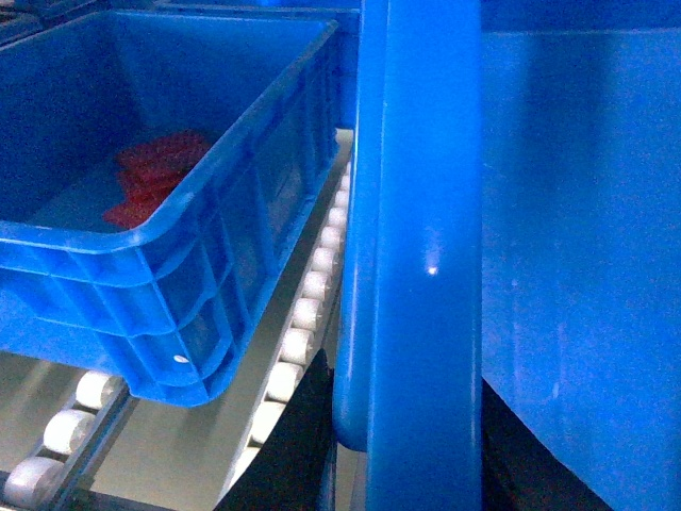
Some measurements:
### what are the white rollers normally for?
letting bins slide along easily

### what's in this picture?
Blue plastic bins sit on a rack with rows of white rollers, one holding something dark red, while a big blue object and black gripper parts fill the front of the view.

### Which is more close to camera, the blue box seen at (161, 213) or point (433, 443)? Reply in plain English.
Point (433, 443), by the look of it.

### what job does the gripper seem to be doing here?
It seems to be reaching into a bin to pick or place an item.

